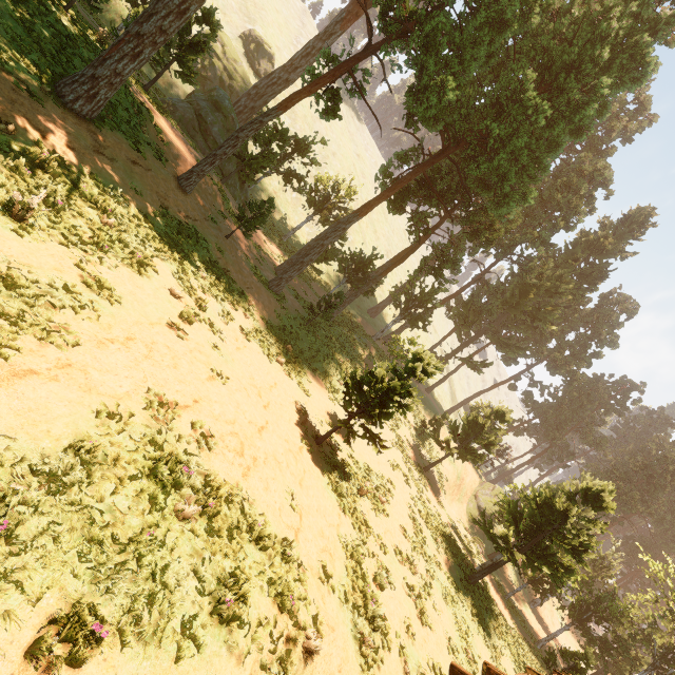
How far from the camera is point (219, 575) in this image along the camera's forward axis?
5535 millimetres

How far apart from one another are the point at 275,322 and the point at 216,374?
440 inches

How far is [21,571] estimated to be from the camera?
3.69 m

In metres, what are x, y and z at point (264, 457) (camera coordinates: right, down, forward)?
(-2.02, 3.29, 9.28)

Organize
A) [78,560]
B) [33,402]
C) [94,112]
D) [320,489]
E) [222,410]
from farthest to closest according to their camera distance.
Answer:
1. [94,112]
2. [320,489]
3. [222,410]
4. [33,402]
5. [78,560]

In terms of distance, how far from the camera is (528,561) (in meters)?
18.5

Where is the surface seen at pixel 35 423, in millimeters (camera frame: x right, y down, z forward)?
(-4365, 1242, 4875)

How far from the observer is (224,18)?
4294cm

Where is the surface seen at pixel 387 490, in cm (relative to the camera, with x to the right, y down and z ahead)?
(265, 813, 1788)

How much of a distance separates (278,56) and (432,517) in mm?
63714

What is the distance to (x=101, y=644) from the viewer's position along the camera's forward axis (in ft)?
12.4

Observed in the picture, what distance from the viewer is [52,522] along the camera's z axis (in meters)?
4.20

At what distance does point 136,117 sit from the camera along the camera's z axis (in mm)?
15773

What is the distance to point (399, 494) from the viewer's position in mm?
18984

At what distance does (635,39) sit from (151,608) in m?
29.1

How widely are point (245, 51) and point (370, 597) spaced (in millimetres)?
56632

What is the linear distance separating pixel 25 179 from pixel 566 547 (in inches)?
974

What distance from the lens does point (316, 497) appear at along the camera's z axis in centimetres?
1104

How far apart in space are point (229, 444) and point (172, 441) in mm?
1721

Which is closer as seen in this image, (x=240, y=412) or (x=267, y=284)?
(x=240, y=412)

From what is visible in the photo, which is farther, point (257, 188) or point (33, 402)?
point (257, 188)

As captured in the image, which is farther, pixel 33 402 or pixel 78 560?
pixel 33 402

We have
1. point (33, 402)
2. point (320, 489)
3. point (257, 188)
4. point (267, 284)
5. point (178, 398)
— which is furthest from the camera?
point (257, 188)
